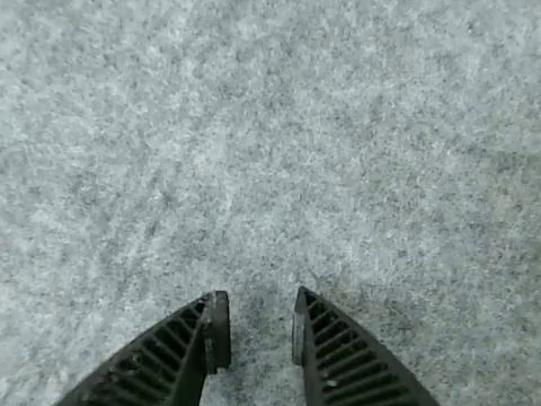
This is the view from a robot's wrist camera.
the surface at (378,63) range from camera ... 15.3 centimetres
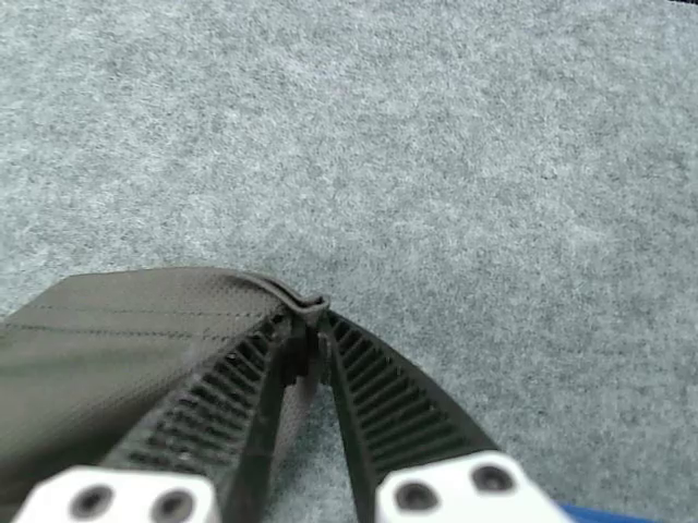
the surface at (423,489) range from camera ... 7.7 centimetres
